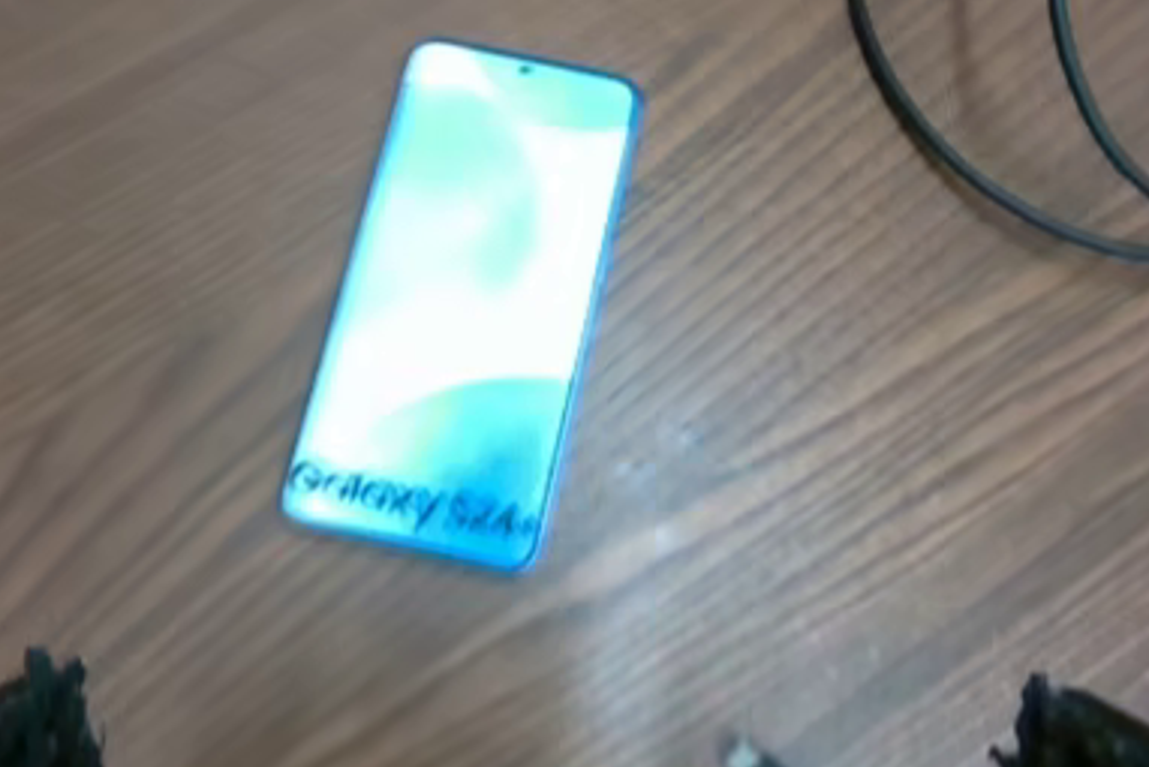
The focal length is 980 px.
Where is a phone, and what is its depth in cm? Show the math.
Position in the image: (476, 269)
Edge pixels: (406, 546), (522, 54)
Apparent size = √((522 - 406)² + (546 - 54)²) = 505 px
Physical size ≈ 15.7 cm
Distance = focal length · physical size / apparent size = 980 · 15.7 / 505 = 30.5 cm
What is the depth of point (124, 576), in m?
0.279
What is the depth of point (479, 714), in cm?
27.2
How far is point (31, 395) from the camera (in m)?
0.291
